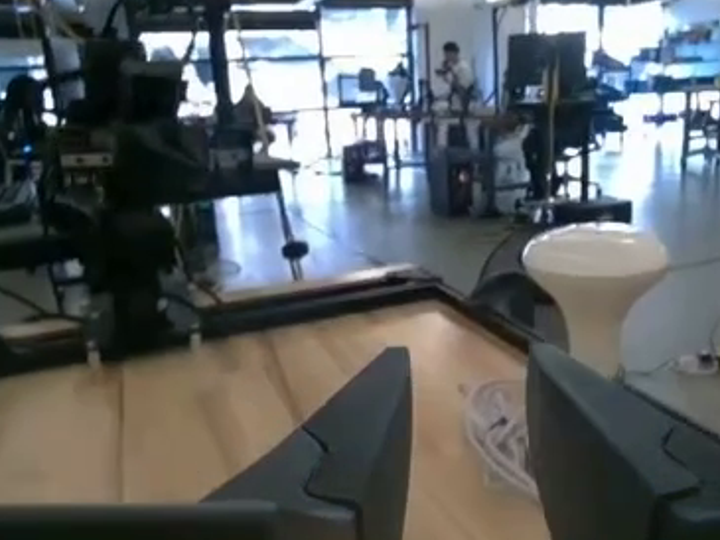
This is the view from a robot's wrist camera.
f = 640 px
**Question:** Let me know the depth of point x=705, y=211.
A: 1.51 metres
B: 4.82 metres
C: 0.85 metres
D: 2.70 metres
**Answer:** B

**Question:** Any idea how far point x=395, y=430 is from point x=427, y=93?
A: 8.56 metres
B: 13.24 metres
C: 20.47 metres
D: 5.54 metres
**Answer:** D

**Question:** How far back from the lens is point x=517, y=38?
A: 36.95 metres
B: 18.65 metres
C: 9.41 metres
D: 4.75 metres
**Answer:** D

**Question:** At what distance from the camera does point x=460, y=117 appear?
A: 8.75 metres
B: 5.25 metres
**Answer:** B

